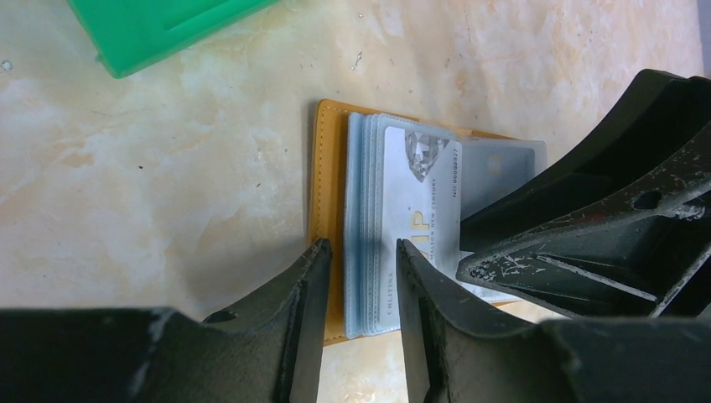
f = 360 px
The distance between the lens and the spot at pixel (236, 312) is 3.0 in.
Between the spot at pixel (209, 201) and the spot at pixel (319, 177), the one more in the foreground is the spot at pixel (209, 201).
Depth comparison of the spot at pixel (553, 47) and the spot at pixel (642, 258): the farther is the spot at pixel (553, 47).
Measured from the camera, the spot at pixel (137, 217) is 4.6 in away.
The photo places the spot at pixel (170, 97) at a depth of 4.8 in.
